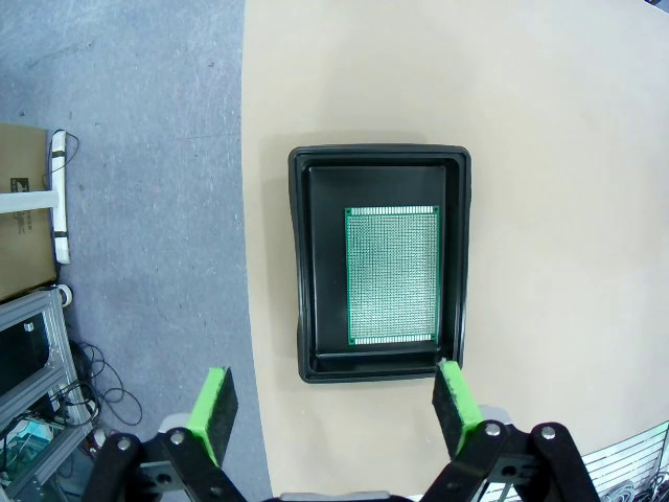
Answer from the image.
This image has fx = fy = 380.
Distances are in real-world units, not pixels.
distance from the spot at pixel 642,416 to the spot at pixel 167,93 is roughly 1462mm
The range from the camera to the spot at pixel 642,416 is 367mm.
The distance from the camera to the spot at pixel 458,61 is 287mm.
